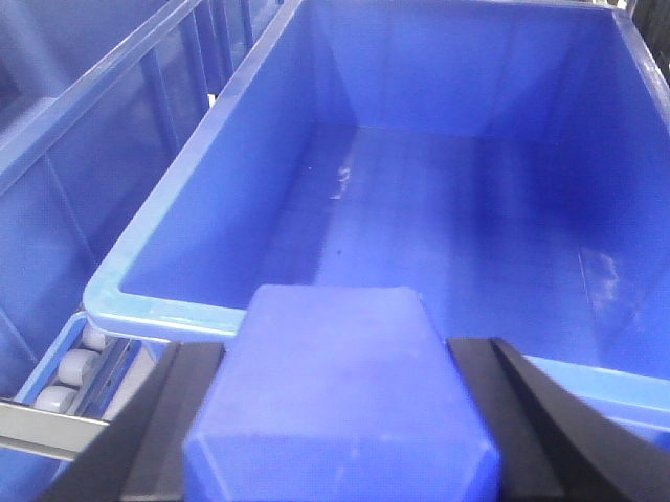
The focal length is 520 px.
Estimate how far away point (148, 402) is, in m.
0.088
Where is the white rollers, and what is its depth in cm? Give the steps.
Location: (68, 365)
Opposite edges: (62, 357), (87, 373)
Span in the image = √((87 − 62)² + (373 − 357)²) = 30 px
True span ≈ 2.6 cm
Distance from the camera = focal length × true span / span in the image = 520 × 2.6 / 30 = 45.1 cm
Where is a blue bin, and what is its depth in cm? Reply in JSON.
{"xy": [158, 304], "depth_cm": 27.2}
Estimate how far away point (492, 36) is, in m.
0.572
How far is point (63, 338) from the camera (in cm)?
44.8
